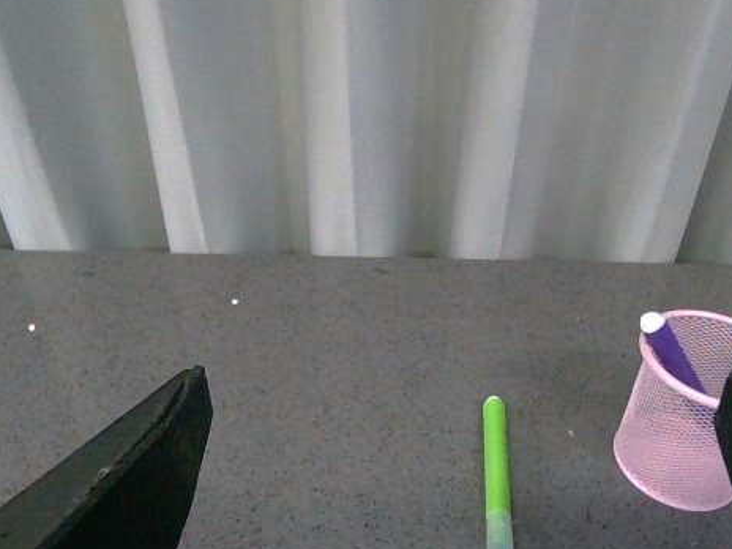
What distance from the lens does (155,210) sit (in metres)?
0.666

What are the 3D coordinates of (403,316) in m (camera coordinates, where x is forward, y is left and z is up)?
(0.565, -0.034, -0.037)

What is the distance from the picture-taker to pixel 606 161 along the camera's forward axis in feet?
2.059

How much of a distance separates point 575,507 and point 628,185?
1.156 ft

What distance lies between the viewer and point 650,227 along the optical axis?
2.046 ft

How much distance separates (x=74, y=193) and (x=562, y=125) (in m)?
0.481

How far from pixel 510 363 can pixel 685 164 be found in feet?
0.880

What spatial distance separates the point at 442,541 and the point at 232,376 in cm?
20.8

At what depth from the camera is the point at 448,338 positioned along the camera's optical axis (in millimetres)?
539

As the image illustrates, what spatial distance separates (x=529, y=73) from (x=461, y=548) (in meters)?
0.377

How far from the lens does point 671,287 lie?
2.011ft

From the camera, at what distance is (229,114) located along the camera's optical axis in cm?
58.6

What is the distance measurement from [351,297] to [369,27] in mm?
238

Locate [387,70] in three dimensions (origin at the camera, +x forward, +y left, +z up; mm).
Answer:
(543, -19, 177)

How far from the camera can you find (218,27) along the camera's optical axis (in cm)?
54.0

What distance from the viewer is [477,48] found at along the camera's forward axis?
53.7cm

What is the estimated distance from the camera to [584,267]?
642mm

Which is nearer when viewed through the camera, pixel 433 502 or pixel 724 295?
pixel 433 502

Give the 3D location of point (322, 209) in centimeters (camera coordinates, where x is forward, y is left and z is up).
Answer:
(63.0, 4.2, 6.5)

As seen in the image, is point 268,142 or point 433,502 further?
point 268,142

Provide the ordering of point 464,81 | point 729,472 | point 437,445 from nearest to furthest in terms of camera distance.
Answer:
1. point 729,472
2. point 437,445
3. point 464,81

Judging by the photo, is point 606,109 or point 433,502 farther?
point 606,109

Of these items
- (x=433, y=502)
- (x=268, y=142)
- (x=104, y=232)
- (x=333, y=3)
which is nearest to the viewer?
(x=433, y=502)
